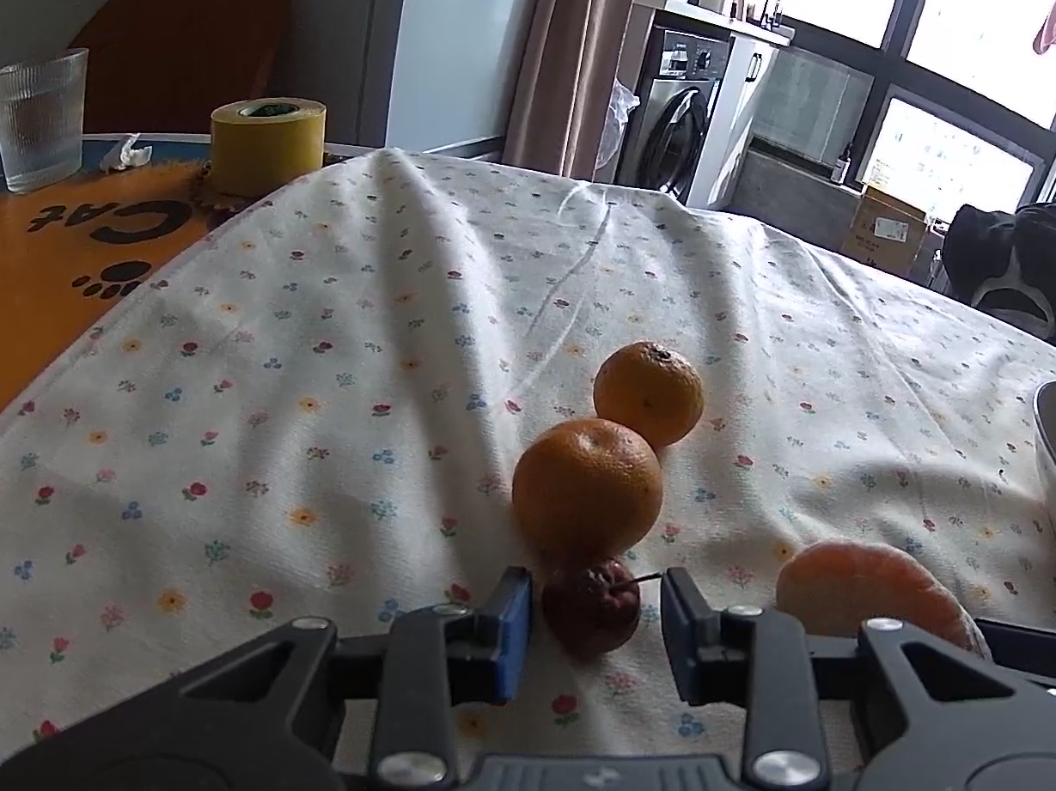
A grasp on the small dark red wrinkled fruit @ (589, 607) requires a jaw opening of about 24 millimeters.
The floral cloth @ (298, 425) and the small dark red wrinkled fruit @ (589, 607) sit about 117 millimeters from each other.
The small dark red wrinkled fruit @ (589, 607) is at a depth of 153 millimeters.
